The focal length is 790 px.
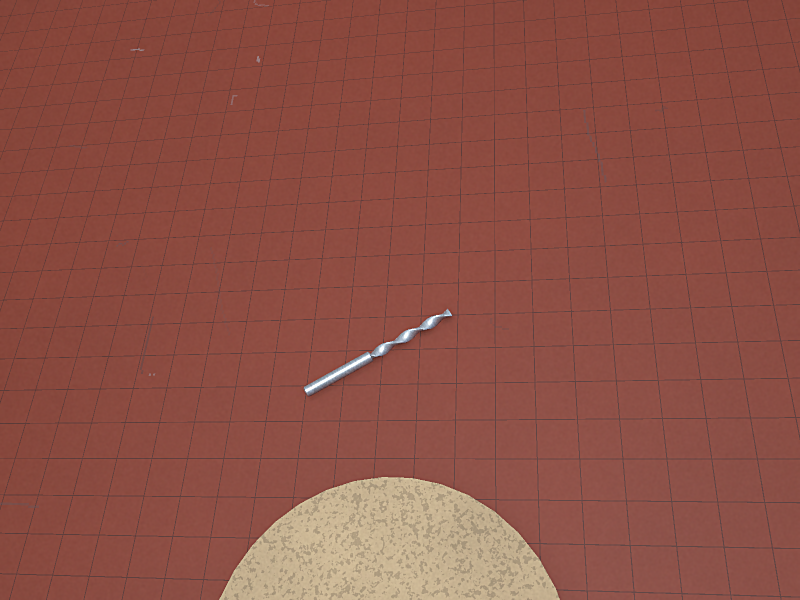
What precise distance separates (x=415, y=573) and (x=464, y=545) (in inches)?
0.60

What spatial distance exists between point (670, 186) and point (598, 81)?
2.11 inches

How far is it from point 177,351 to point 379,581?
104mm

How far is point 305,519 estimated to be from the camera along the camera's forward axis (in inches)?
8.88

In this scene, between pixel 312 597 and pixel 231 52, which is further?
pixel 231 52

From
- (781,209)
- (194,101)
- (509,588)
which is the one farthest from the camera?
(194,101)

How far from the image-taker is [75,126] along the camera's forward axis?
327 millimetres

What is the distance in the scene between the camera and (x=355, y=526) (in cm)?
22.2

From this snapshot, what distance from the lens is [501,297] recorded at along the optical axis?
254mm

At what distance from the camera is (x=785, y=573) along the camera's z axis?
0.202m

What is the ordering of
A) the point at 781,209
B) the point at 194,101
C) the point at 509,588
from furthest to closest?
1. the point at 194,101
2. the point at 781,209
3. the point at 509,588

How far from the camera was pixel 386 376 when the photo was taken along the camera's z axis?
24.8 centimetres

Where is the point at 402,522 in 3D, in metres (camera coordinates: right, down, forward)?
(0.001, 0.062, 0.220)

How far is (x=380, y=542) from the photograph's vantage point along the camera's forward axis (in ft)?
0.718

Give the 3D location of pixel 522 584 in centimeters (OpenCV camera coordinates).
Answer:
(3.2, 7.5, 20.7)

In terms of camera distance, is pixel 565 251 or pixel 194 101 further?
pixel 194 101

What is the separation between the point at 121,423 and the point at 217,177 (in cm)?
10.0

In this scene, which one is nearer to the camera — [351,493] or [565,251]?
[351,493]

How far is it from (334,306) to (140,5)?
19.2 centimetres

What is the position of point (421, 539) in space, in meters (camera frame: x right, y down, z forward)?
(0.006, 0.066, 0.217)

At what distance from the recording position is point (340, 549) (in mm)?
220

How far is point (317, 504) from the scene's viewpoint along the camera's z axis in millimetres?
227

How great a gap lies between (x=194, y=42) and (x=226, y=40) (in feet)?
0.048
